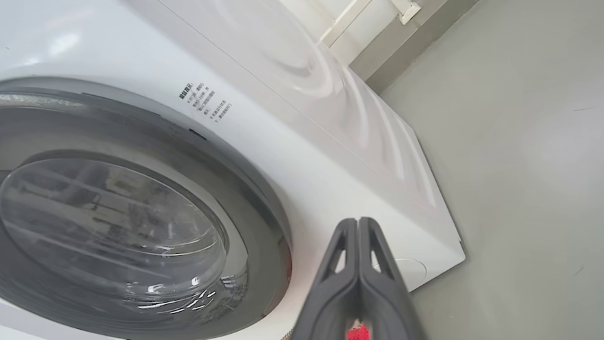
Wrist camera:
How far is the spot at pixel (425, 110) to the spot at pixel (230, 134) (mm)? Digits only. 676
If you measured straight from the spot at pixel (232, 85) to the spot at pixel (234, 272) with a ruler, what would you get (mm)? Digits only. 283
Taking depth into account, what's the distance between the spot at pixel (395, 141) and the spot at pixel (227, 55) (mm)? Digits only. 393
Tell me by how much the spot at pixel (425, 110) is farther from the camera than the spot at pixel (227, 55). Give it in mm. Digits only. 512
